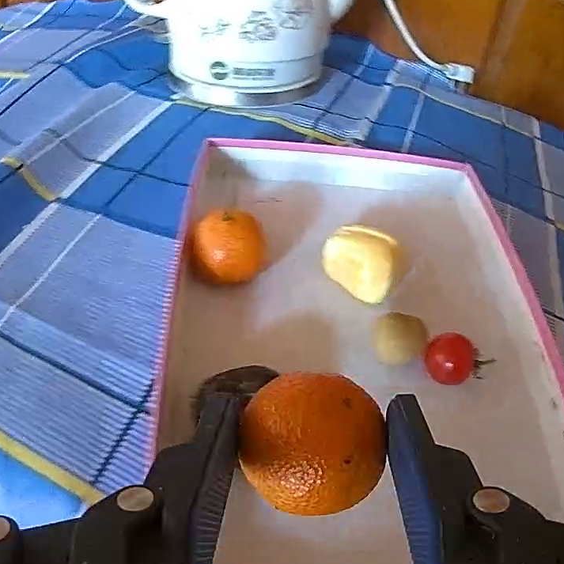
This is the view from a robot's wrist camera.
Sorting the image centre and the red tomato seen at (452,357) by x ascending, which comes first, the object or the centre? Answer: the centre
Does the small tan fruit seen at (399,335) fall inside the left half of the frame? Answer: no
Flicking between left and right images of a stereo camera here, which would appear to jump less: the white ceramic kettle or the small tan fruit seen at (399,335)? Answer: the white ceramic kettle
If the small tan fruit seen at (399,335) rolls and bumps the white ceramic kettle, does the white ceramic kettle get pushed right or left as the camera sees it? Answer: left
In a horizontally flipped copy of this photo, is the white ceramic kettle to the right or left of the red tomato seen at (452,357)? Answer: right
